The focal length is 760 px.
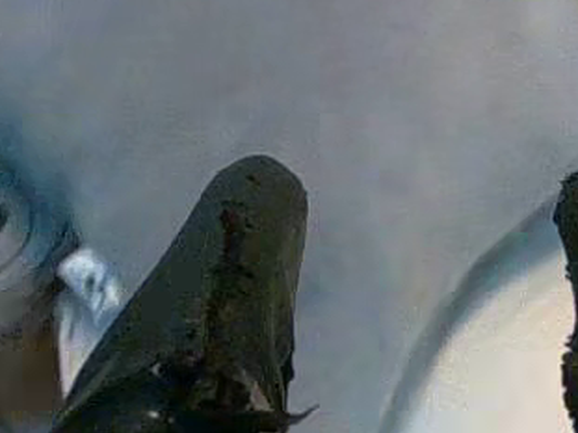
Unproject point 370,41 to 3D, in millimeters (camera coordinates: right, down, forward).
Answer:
(30, -63, 264)

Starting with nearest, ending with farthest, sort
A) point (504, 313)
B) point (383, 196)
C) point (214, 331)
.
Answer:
1. point (214, 331)
2. point (383, 196)
3. point (504, 313)

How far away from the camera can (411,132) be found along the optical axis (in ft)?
0.85

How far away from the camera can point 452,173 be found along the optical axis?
264 mm

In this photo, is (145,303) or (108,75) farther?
(108,75)

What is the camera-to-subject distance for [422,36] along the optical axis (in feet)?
0.89

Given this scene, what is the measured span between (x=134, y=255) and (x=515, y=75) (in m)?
0.16

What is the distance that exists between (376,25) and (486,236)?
3.55 inches

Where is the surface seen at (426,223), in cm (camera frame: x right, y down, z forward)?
(4.8, 0.3, 25.8)

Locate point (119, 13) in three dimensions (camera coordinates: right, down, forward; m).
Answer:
(-0.060, -0.072, 0.269)

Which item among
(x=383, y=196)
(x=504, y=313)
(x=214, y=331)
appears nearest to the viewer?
(x=214, y=331)

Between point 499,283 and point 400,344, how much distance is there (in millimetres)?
96

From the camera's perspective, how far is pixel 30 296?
1.168 ft

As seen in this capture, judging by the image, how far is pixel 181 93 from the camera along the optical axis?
25.6 centimetres

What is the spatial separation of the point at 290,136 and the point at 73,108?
7.6 centimetres

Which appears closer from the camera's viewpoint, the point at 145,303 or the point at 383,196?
the point at 145,303

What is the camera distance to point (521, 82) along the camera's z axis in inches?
11.04

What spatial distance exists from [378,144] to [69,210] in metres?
0.11

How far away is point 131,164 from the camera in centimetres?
25.7

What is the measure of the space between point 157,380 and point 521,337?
27.8 cm

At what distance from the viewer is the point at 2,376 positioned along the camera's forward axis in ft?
1.24

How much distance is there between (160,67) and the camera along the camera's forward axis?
0.853ft
